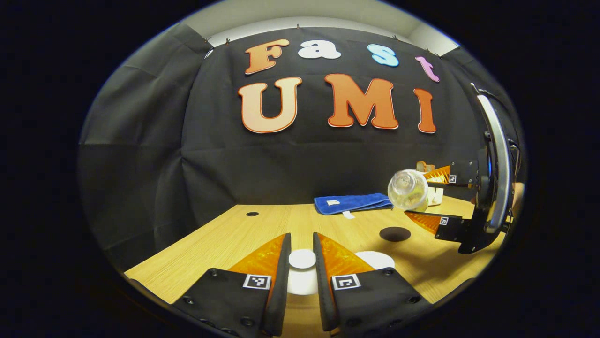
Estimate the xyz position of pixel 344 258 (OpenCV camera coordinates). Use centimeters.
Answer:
(3.3, 7.5, 9.2)

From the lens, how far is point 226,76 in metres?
0.572

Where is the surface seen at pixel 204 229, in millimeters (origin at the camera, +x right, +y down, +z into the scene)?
(-331, 229, 406)

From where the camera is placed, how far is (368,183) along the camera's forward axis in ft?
2.150

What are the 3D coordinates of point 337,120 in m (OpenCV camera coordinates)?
(0.167, -0.257, 0.617)

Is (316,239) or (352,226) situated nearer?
(316,239)

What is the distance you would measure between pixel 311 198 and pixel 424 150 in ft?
2.193

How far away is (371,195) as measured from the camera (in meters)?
0.620

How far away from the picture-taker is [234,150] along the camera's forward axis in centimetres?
65.8

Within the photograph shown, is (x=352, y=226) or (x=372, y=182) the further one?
(x=372, y=182)

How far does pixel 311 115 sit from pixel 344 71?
337mm

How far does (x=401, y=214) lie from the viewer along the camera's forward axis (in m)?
0.447

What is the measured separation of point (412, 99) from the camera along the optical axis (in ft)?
1.733

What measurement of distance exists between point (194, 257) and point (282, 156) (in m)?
0.568

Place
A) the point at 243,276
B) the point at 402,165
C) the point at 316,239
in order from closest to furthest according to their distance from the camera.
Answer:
the point at 243,276
the point at 316,239
the point at 402,165

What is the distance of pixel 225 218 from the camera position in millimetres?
538

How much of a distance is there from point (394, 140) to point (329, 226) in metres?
0.526

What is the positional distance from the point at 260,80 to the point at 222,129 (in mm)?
337

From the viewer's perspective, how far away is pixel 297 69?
0.586m

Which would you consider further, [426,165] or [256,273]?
[426,165]

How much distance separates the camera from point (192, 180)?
0.630 metres

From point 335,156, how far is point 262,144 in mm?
335

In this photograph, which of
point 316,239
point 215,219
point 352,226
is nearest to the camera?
point 316,239
